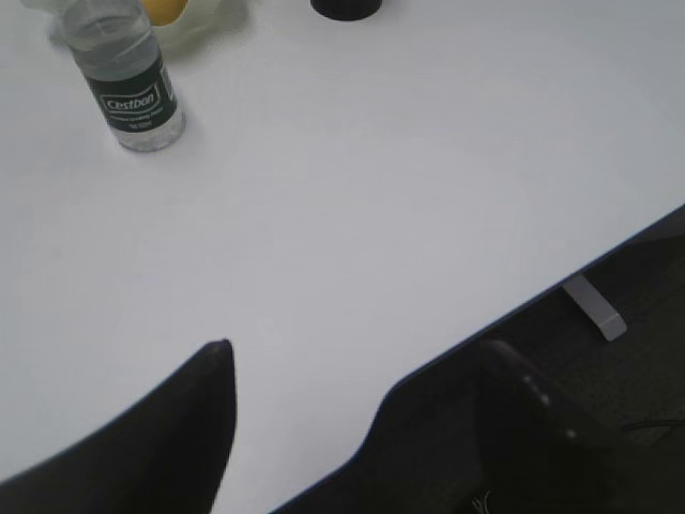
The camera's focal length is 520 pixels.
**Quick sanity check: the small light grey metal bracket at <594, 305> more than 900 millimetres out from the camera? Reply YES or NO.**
YES

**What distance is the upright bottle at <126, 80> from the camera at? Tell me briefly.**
It's 368 millimetres away.

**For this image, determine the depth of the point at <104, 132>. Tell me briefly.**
About 432 millimetres from the camera.

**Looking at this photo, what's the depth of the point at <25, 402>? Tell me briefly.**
About 313 millimetres from the camera.

